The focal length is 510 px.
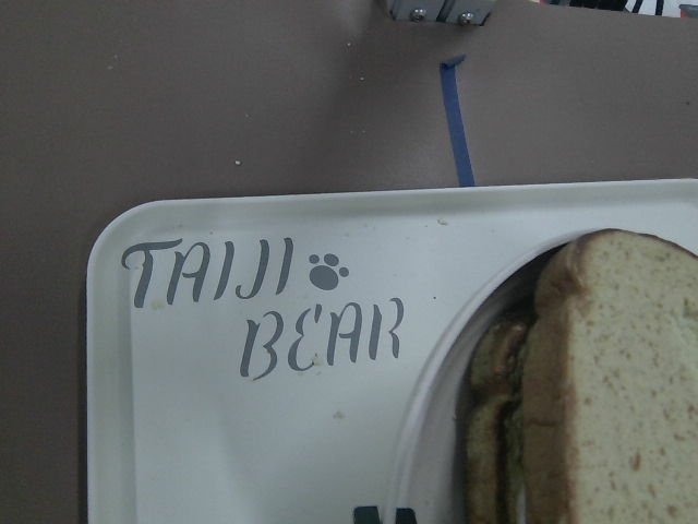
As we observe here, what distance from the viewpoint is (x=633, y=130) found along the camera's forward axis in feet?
1.127

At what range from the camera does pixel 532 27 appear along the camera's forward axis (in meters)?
0.353

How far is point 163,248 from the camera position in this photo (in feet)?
0.804

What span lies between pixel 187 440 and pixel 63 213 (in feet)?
0.401

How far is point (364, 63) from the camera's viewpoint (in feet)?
1.018

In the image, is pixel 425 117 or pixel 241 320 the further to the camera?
pixel 425 117

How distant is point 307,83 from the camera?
11.66 inches

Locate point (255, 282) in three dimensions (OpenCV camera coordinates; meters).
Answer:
(-0.046, 0.008, 0.251)

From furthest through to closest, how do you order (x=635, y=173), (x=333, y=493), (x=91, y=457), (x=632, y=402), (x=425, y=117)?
(x=635, y=173) → (x=425, y=117) → (x=333, y=493) → (x=91, y=457) → (x=632, y=402)

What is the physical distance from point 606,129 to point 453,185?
126mm

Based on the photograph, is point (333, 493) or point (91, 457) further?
point (333, 493)

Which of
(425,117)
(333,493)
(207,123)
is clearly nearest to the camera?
(333,493)

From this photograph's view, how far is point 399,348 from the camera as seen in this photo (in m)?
0.256

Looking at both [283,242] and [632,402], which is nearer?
[632,402]

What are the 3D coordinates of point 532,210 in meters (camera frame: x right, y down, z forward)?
(0.109, -0.033, 0.301)

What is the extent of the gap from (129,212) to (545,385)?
0.637ft

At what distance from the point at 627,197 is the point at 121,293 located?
0.296m

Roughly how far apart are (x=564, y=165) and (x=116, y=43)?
27.3cm

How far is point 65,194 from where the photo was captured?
24.5cm

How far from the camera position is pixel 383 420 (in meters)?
0.243

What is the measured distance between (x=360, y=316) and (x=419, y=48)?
0.181m

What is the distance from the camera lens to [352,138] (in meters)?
0.292

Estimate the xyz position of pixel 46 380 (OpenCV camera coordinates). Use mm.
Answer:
(-131, 50, 218)
